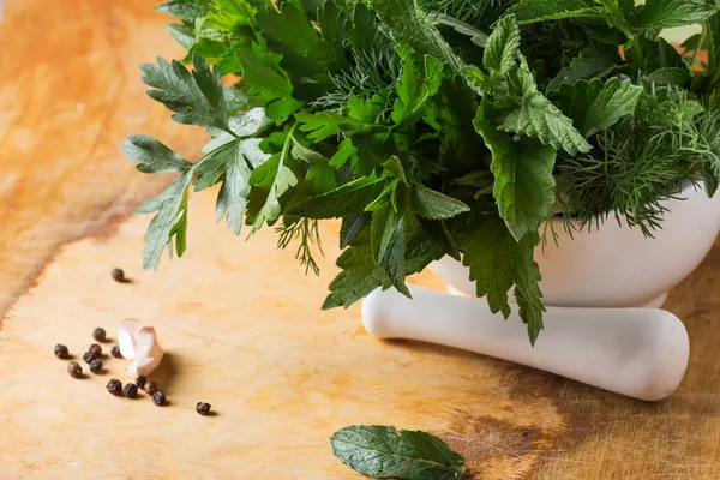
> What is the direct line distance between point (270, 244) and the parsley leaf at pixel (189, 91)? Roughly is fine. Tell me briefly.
The real-world distance between point (270, 244) and the parsley leaf at pixel (189, 91) is approximately 15 cm.
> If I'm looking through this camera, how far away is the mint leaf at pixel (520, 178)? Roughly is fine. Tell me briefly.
The mint leaf at pixel (520, 178) is at a depth of 67 cm.
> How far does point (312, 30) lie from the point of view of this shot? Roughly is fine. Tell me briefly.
The camera sees point (312, 30) at a depth of 72 cm.
